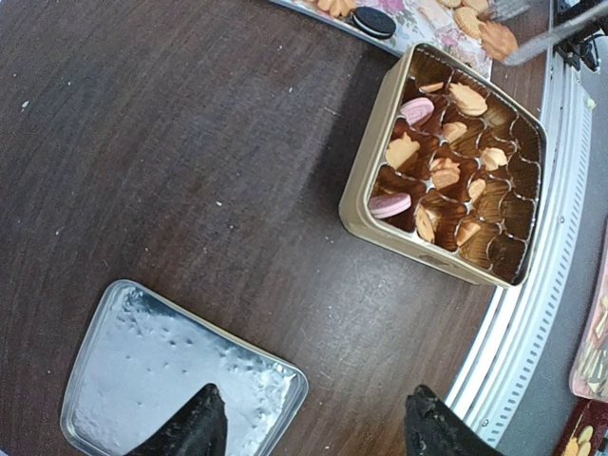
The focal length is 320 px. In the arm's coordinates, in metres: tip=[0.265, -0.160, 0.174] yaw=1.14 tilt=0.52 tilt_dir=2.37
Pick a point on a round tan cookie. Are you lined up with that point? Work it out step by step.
Round tan cookie: at (465, 16)
Where the gripper would land: (276, 314)
Gap right in the image: about 0.222 m
Gap up in the image: about 0.346 m
Image right, in the arm's axes = (cos(yaw), sin(yaw)) = (cos(1.14), sin(1.14)) = (0.418, 0.909)
Image up, in the arm's axes = (-sin(yaw), cos(yaw)) = (-0.909, 0.418)
Move = gap right * image right + gap up * image up = 0.222 * (0.418, 0.909) + 0.346 * (-0.909, 0.418) = (-0.222, 0.346) m
Target = tip + move = (0.265, -0.160) + (-0.222, 0.346) = (0.043, 0.186) m
Length of the move = sqrt((-0.222)^2 + 0.346^2) = 0.411 m
Lined up (within 0.02 m)? 0.411 >= 0.02, so no
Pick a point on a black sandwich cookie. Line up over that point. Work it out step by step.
Black sandwich cookie: at (372, 21)
Where the gripper would land: (276, 314)
Gap right in the image: about 0.084 m
Gap up in the image: about 0.277 m
Image right, in the arm's axes = (cos(yaw), sin(yaw)) = (cos(1.14), sin(1.14)) = (0.418, 0.909)
Image up, in the arm's axes = (-sin(yaw), cos(yaw)) = (-0.909, 0.418)
Move = gap right * image right + gap up * image up = 0.084 * (0.418, 0.909) + 0.277 * (-0.909, 0.418) = (-0.217, 0.192) m
Target = tip + move = (0.265, -0.160) + (-0.217, 0.192) = (0.048, 0.032) m
Length of the move = sqrt((-0.217)^2 + 0.192^2) = 0.290 m
Lined up to begin with (within 0.02 m)? 0.290 >= 0.02, so no
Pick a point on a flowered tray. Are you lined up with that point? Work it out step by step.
Flowered tray: at (414, 28)
Where the gripper would land: (276, 314)
Gap right in the image: about 0.145 m
Gap up in the image: about 0.303 m
Image right, in the arm's axes = (cos(yaw), sin(yaw)) = (cos(1.14), sin(1.14)) = (0.418, 0.909)
Image up, in the arm's axes = (-sin(yaw), cos(yaw)) = (-0.909, 0.418)
Move = gap right * image right + gap up * image up = 0.145 * (0.418, 0.909) + 0.303 * (-0.909, 0.418) = (-0.215, 0.258) m
Target = tip + move = (0.265, -0.160) + (-0.215, 0.258) = (0.050, 0.098) m
Length of the move = sqrt((-0.215)^2 + 0.258^2) = 0.336 m
Lined up (within 0.02 m)? 0.336 >= 0.02, so no
